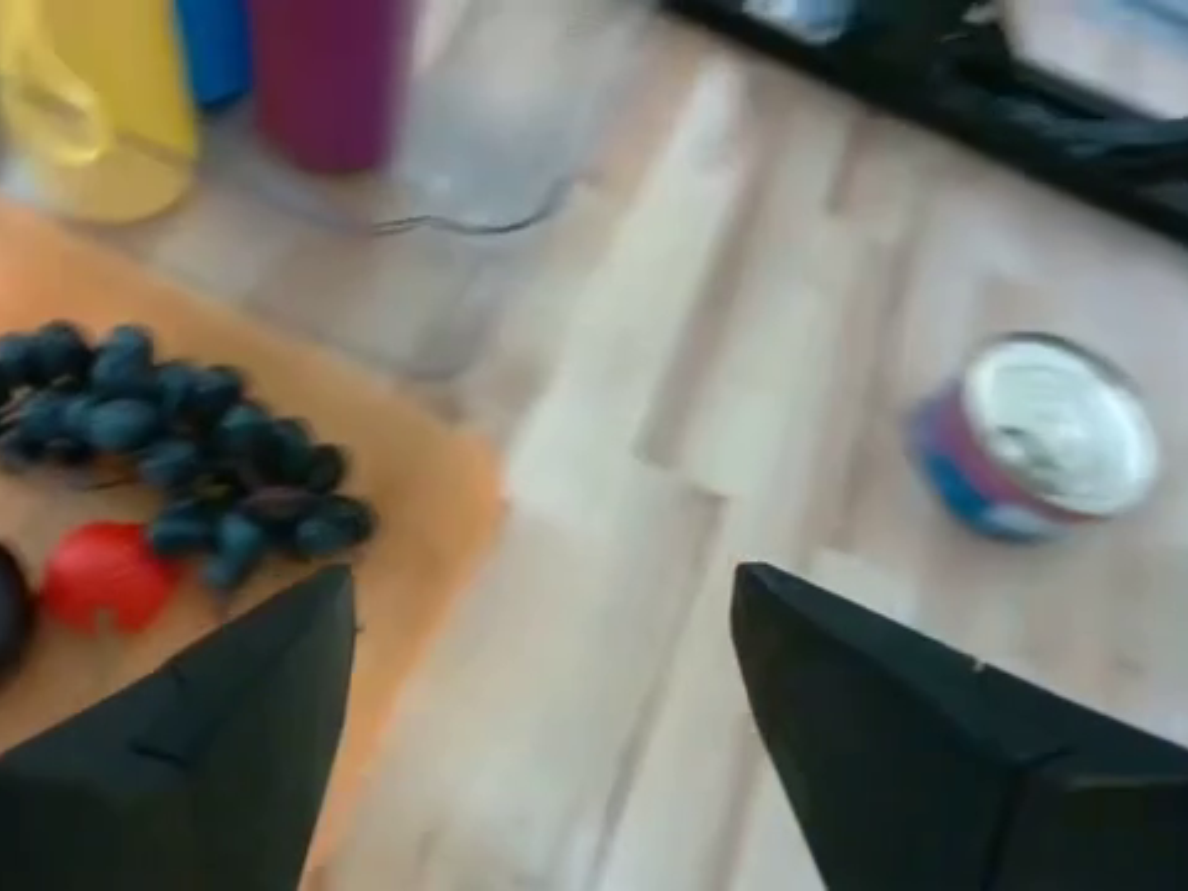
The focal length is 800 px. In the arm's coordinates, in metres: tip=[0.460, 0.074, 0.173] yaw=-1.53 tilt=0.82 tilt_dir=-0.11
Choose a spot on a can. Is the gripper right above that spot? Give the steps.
Can: at (1033, 441)
Spot straight below the gripper: (425, 746)
Gap right in the picture ≈ 0.239 m
Gap up in the picture ≈ 0.113 m
Picture right, in the arm's axes = (cos(yaw), sin(yaw)) = (cos(-1.53), sin(-1.53)) = (0.041, -0.999)
Picture up, in the arm's axes = (-sin(yaw), cos(yaw)) = (0.999, 0.041)
Move = gap right × picture right + gap up × picture up = 0.239 × (0.041, -0.999) + 0.113 × (0.999, 0.041) = (0.123, -0.234) m
Target = tip + move = (0.460, 0.074) + (0.123, -0.234) = (0.583, -0.160) m
Distance to move = √(0.123² + (-0.234)²) = 0.264 m
Lined up (within 0.02 m)? 0.264 ≥ 0.02, so no
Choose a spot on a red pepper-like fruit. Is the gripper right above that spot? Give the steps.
Red pepper-like fruit: at (110, 580)
Spot straight below the gripper: (425, 746)
Gap right in the picture ≈ -0.103 m
Gap up in the picture ≈ 0.043 m
Picture right, in the arm's axes = (cos(yaw), sin(yaw)) = (cos(-1.53), sin(-1.53)) = (0.041, -0.999)
Picture up, in the arm's axes = (-sin(yaw), cos(yaw)) = (0.999, 0.041)
Move = gap right × picture right + gap up × picture up = -0.103 × (0.041, -0.999) + 0.043 × (0.999, 0.041) = (0.039, 0.105) m
Target = tip + move = (0.460, 0.074) + (0.039, 0.105) = (0.499, 0.179) m
Distance to move = √(0.039² + 0.105²) = 0.112 m
Lined up (within 0.02 m)? 0.112 ≥ 0.02, so no
